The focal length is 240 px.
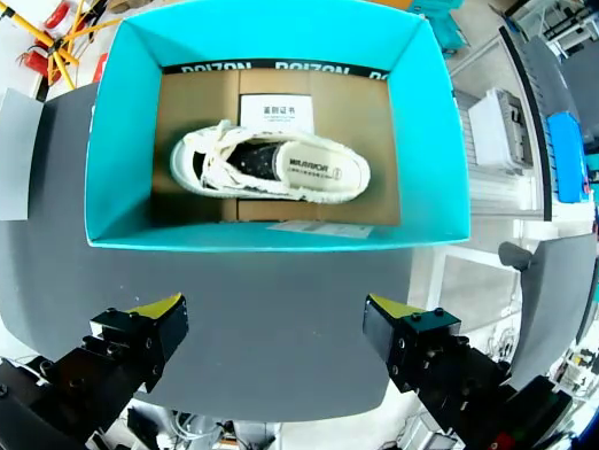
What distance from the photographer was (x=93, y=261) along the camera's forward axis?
0.318 metres

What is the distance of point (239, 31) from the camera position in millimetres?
240

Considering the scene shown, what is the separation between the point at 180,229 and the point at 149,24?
28.7cm

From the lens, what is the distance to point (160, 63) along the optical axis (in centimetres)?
27.6

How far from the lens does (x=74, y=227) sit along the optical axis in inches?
12.19

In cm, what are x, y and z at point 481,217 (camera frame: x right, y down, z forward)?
(105.6, -3.0, 111.3)

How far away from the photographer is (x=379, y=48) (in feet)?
0.895

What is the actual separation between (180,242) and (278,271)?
0.583ft

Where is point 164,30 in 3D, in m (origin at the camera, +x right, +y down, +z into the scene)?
(-0.173, -0.260, 0.207)

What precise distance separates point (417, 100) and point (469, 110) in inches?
51.46

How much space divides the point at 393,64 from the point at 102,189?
1.443ft

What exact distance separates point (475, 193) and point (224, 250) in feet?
4.648

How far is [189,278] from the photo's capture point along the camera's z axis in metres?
0.338

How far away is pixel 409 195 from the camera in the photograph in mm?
333

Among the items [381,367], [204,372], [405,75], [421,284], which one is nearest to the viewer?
[405,75]

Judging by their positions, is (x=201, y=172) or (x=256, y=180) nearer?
(x=256, y=180)

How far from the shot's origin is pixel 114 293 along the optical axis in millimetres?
325

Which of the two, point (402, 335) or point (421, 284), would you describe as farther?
point (421, 284)

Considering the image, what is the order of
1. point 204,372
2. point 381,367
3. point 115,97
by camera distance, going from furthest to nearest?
point 381,367 → point 204,372 → point 115,97

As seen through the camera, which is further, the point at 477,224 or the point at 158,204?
the point at 477,224

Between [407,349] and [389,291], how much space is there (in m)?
0.321

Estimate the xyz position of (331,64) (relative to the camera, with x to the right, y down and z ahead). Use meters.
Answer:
(0.054, -0.247, 0.316)

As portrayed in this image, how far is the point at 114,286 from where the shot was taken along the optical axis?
32.4 cm
